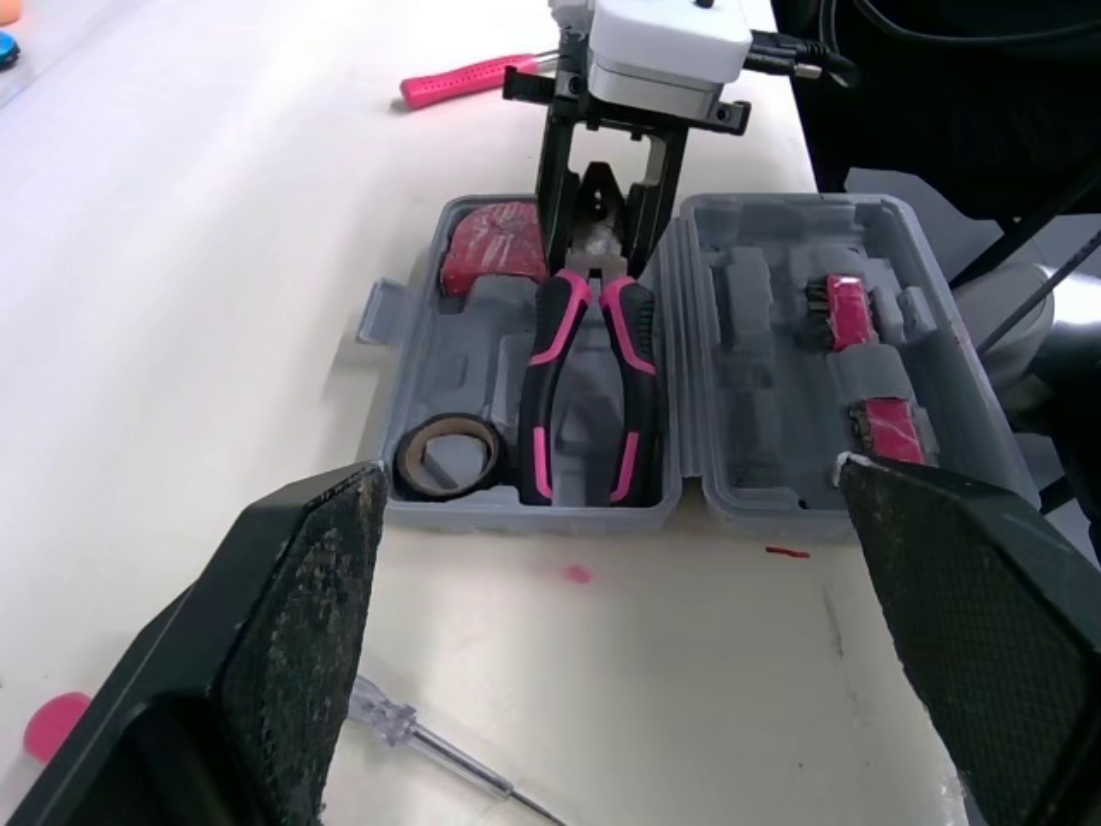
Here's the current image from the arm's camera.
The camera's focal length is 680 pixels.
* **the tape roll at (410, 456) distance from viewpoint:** 265 mm
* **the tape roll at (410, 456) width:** 43 mm
